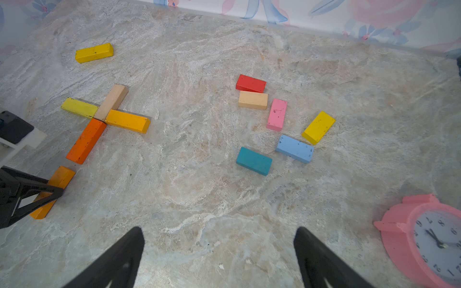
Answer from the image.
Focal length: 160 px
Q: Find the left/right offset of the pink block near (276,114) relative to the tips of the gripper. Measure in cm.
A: Right: 11.1 cm.
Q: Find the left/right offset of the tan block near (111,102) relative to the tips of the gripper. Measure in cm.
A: Left: 24.4 cm.
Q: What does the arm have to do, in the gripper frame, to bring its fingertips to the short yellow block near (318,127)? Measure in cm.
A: Right: 18.5 cm; down: 2.4 cm; forward: 22.9 cm.
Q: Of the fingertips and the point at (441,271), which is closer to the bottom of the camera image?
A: The point at (441,271).
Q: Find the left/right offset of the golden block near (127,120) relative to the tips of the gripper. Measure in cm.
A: Left: 19.6 cm.
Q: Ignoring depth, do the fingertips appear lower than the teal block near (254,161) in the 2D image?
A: Yes.
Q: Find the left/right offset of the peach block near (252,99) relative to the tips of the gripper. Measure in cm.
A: Right: 6.5 cm.
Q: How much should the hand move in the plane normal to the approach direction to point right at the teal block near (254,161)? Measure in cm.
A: Right: 5.9 cm; down: 7.0 cm.
